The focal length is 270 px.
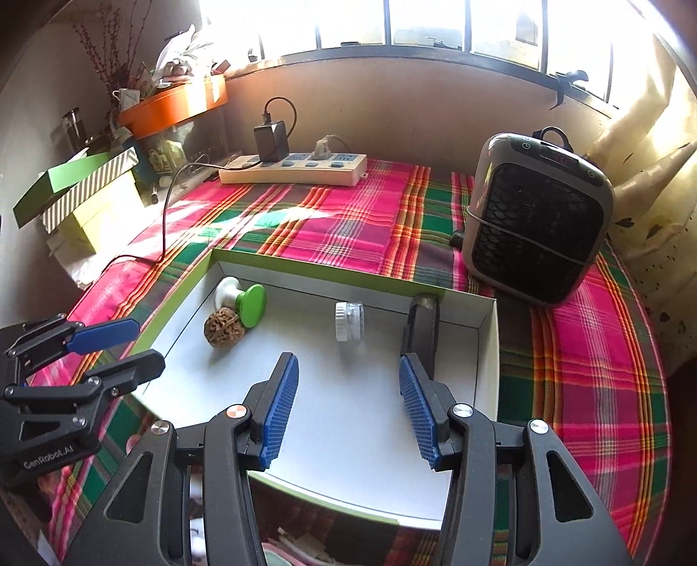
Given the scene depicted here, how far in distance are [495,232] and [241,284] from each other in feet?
0.727

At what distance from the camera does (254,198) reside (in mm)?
362

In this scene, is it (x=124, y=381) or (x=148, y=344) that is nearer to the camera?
(x=124, y=381)

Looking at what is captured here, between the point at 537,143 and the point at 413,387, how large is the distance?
0.592 feet

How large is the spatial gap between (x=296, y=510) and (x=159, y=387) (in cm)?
13.9

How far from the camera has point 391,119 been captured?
41.1 cm

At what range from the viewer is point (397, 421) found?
150 mm

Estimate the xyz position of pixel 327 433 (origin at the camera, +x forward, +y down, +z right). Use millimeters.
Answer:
(147, 86, -12)

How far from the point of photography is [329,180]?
1.187ft

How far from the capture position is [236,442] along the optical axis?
0.065 metres

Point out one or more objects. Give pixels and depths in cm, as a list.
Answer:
- jar (349,321): 17.5 cm
- black cylinder (421,328): 16.4 cm

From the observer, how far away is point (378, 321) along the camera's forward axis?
0.200m

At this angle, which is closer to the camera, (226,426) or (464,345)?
(226,426)

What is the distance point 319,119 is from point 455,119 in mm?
262

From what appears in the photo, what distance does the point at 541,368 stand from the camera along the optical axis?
0.161 meters

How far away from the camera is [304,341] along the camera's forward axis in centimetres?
19.3

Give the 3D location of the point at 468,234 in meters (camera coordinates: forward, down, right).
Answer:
(0.205, -0.048, 0.102)

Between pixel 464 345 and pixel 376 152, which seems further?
pixel 376 152
